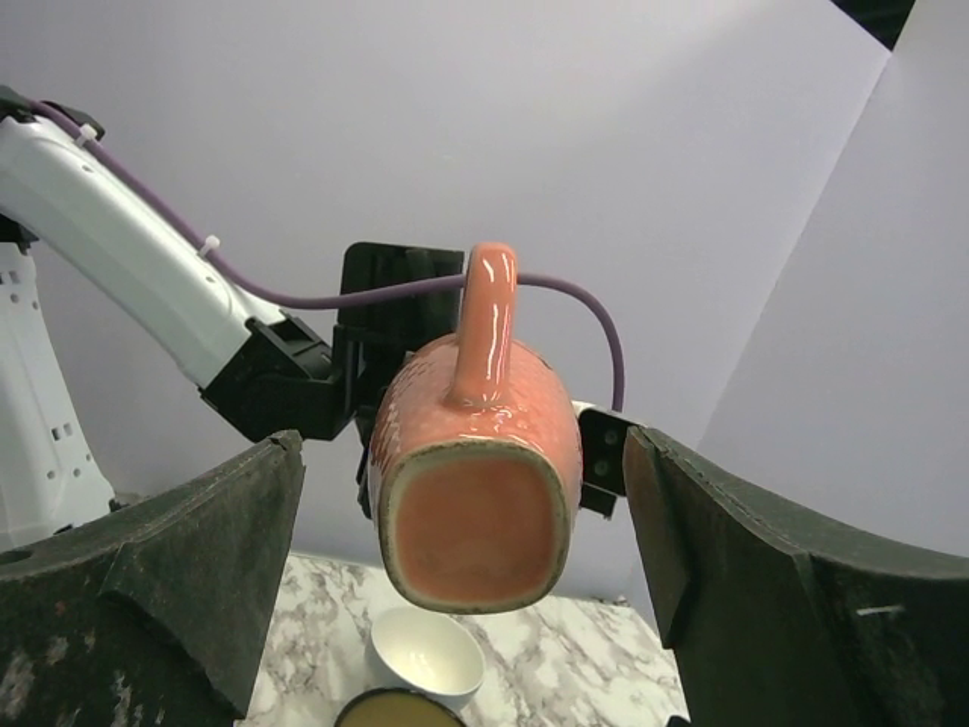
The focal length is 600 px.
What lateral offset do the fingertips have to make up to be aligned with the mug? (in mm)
3 mm to the right
